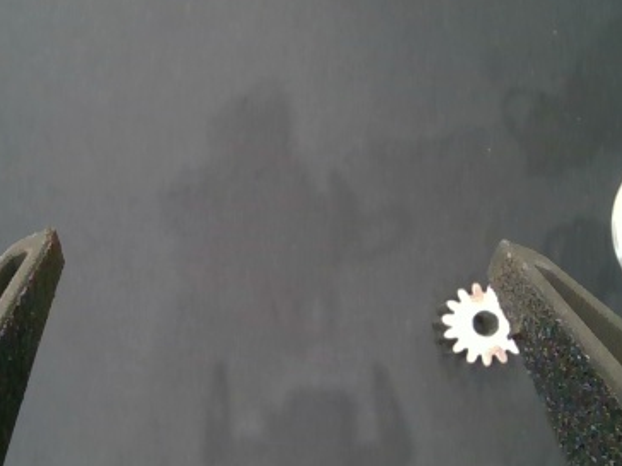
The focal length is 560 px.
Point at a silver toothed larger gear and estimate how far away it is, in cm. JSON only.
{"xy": [475, 323], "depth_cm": 36.5}
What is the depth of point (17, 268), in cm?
10.6
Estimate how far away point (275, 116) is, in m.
0.414
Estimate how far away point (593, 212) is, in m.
0.370
